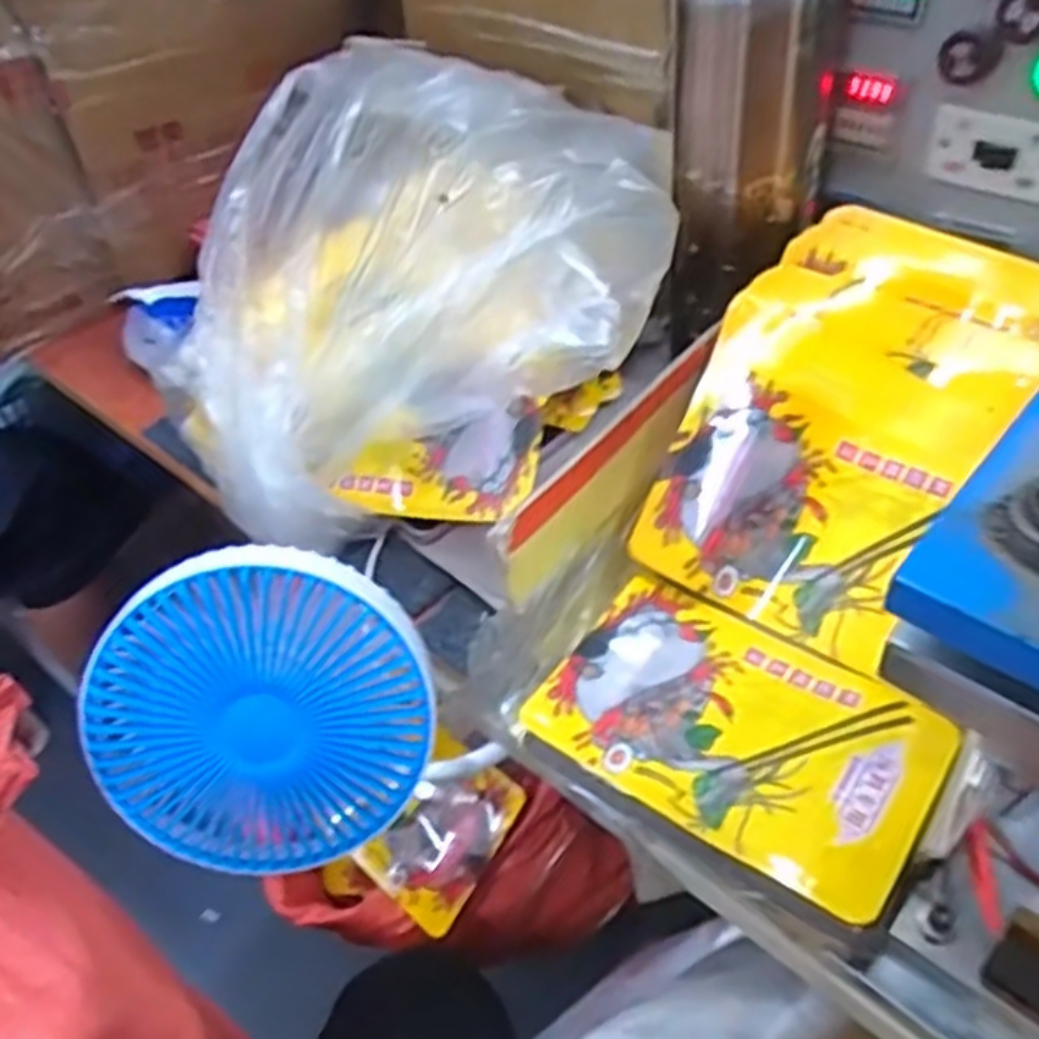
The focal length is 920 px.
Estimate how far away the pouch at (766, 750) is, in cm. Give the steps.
Endpoints: (576, 647), (917, 843)
Actual span ~ 18.7 cm
Apparent span = sqrt((917 - 576)**2 + (843 - 647)**2) = 393 px
Depth = focal length * actual span / apparent span = 920 * 18.7 / 393 = 43.8 cm
